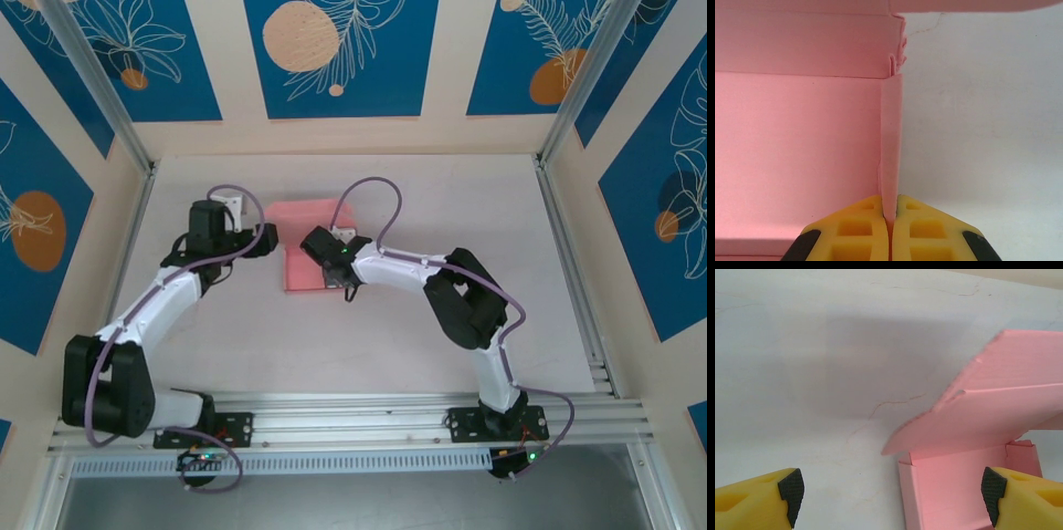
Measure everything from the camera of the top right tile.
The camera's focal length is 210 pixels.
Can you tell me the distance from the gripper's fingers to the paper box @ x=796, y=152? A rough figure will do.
Around 6cm.
